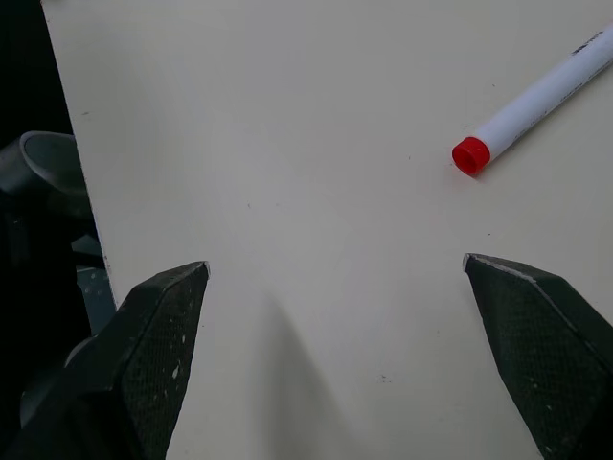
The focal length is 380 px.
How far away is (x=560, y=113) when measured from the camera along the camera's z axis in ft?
0.535

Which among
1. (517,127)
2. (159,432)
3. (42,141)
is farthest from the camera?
(42,141)

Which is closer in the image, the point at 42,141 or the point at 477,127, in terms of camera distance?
the point at 477,127

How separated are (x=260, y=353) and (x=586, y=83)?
0.182m

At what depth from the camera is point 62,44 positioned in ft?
0.845

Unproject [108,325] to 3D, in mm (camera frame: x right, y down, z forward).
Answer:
(-34, 17, 65)

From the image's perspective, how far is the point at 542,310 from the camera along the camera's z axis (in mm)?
70

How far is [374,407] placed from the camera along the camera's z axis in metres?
0.124

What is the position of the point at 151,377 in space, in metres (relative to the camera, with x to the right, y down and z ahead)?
(-0.026, 0.026, 0.066)

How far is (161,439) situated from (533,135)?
174mm

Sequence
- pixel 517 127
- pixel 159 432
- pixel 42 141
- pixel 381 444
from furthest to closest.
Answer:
pixel 42 141, pixel 517 127, pixel 381 444, pixel 159 432

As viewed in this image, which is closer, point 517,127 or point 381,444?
point 381,444

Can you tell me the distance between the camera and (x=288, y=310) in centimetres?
14.5

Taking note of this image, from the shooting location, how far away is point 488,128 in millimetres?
150

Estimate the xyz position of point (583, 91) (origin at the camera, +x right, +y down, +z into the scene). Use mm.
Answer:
(124, -61, 165)

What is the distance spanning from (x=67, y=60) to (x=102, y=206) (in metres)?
0.129

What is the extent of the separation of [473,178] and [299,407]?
11.3 cm

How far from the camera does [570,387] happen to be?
6.2 cm

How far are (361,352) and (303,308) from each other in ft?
0.089

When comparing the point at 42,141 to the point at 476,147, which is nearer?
the point at 476,147

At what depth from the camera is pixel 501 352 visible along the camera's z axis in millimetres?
85

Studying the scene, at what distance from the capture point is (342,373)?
0.131 m

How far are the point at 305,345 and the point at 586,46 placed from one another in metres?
0.174
